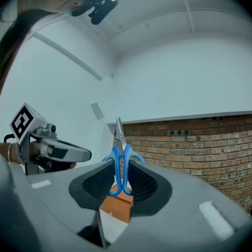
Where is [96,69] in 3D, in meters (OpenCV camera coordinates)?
(-0.465, -0.894, 0.946)

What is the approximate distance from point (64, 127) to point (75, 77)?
0.660 meters

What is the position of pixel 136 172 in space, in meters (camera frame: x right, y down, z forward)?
(0.014, 0.058, 0.084)

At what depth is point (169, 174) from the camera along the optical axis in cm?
6.1

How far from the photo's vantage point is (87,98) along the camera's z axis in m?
0.899

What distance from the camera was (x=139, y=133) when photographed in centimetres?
84.5

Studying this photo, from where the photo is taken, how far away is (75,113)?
2.498 ft

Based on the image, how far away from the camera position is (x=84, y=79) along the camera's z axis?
33.59 inches

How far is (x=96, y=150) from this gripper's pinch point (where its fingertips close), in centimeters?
87.4

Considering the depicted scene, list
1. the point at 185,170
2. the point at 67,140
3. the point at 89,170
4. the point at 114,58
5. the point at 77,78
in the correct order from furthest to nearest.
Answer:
the point at 114,58 → the point at 77,78 → the point at 67,140 → the point at 185,170 → the point at 89,170

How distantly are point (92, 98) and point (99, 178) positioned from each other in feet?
3.576

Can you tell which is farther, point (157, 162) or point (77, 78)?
point (77, 78)

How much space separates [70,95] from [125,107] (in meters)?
0.688

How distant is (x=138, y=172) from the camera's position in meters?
0.081

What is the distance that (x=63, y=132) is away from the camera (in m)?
0.644

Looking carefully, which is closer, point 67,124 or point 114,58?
point 67,124

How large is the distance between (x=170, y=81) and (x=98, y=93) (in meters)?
0.914

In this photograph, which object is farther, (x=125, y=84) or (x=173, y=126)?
(x=125, y=84)

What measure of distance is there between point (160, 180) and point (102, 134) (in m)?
0.912

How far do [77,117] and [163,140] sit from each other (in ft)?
3.218

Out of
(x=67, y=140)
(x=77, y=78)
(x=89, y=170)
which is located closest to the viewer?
(x=89, y=170)

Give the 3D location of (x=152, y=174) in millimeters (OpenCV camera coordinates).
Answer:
(26, 48, 65)

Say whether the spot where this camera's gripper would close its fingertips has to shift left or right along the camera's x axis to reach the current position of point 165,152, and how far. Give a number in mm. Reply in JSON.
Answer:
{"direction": "right", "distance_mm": 384}

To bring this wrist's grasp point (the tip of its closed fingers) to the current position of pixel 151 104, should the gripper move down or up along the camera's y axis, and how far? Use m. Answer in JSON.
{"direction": "up", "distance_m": 0.265}

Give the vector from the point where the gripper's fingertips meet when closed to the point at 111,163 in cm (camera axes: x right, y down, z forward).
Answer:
(-1.0, 0.3, -0.9)

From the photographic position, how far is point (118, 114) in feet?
2.949

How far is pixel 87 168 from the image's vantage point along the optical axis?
7.2 cm
